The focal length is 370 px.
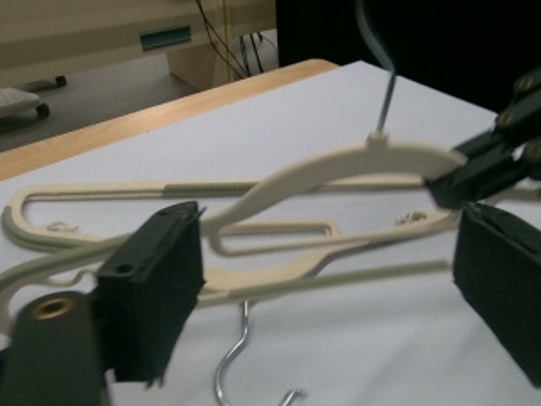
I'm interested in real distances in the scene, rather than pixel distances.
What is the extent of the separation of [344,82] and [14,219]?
0.456 meters

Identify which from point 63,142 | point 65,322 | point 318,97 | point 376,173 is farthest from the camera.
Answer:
point 318,97

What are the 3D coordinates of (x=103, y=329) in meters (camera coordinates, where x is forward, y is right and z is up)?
(0.071, -0.031, -0.024)

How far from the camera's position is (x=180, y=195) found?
350 millimetres

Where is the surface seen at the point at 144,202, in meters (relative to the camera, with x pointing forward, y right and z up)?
(0.347, -0.116, 0.001)

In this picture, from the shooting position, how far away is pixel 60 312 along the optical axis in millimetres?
67

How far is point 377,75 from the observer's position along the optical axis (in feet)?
1.911

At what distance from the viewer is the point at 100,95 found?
188.3 centimetres

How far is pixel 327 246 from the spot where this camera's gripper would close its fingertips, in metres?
0.190

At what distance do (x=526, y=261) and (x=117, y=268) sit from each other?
0.081 metres

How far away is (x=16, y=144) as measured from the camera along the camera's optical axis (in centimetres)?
153.3

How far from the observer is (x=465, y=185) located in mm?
167

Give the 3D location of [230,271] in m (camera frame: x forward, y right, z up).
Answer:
(0.284, -0.030, -0.053)

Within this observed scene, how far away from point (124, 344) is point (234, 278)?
8.17 inches

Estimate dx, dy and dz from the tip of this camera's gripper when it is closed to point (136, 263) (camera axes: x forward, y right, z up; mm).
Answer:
(-40, -42, -4)

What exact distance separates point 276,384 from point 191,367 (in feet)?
0.175

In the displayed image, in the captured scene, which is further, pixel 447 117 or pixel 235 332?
pixel 447 117

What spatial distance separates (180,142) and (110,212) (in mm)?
123

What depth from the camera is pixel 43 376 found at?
0.053m

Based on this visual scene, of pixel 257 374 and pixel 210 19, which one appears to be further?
pixel 210 19

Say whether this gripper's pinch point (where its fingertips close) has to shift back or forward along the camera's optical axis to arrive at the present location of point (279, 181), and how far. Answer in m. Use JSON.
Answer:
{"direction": "forward", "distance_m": 0.044}

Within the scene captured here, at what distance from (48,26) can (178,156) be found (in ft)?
3.748

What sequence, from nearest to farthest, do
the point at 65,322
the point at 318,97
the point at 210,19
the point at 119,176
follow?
the point at 65,322 → the point at 119,176 → the point at 318,97 → the point at 210,19

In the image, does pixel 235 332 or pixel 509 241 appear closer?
pixel 509 241

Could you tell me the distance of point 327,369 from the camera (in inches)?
8.94

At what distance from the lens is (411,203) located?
13.61 inches

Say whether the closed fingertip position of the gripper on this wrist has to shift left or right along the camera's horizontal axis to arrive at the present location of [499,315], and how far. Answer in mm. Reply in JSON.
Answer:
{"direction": "right", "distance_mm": 36}
